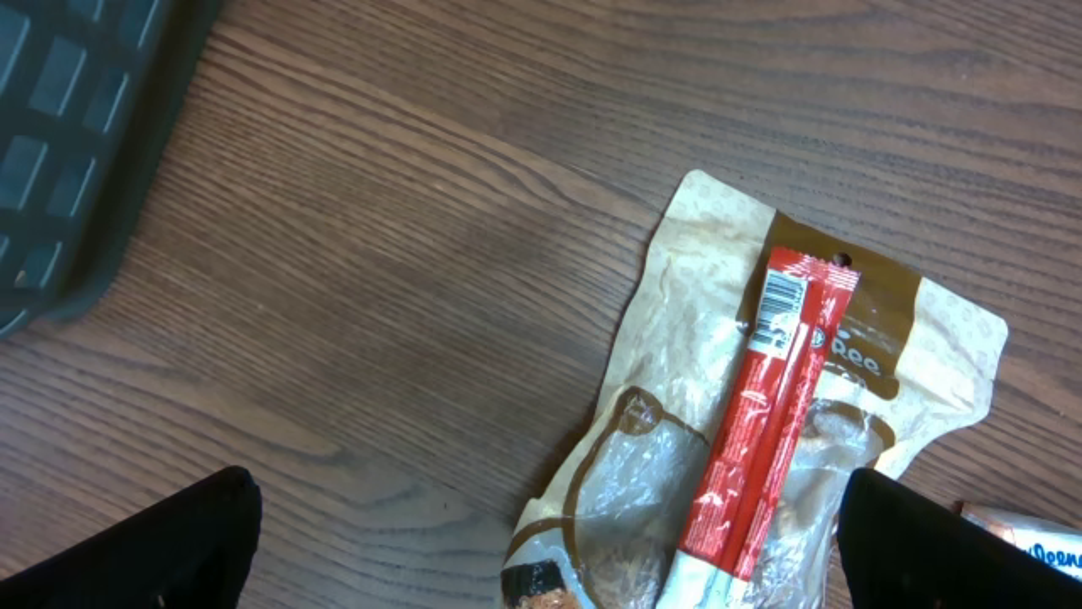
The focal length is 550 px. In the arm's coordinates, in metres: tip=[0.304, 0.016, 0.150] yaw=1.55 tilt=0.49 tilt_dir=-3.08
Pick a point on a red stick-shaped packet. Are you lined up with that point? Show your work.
Red stick-shaped packet: at (808, 286)
Going straight down, the gripper lands at: (555, 391)
Offset right in the picture ≈ 0.099 m
Offset up in the picture ≈ 0.045 m
Picture right, in the arm's axes = (cos(yaw), sin(yaw)) = (cos(1.55), sin(1.55)) = (0.021, 1.000)
Picture up, in the arm's axes = (-sin(yaw), cos(yaw)) = (-1.000, 0.021)
Move = offset right · picture right + offset up · picture up = 0.099 · (0.021, 1.000) + 0.045 · (-1.000, 0.021) = (-0.043, 0.100) m
Goal = tip + move = (0.304, 0.016) + (-0.043, 0.100) = (0.261, 0.116) m
Distance to move = √((-0.043)² + 0.100²) = 0.109 m
Lined up (within 0.02 m)? 0.109 ≥ 0.02, so no
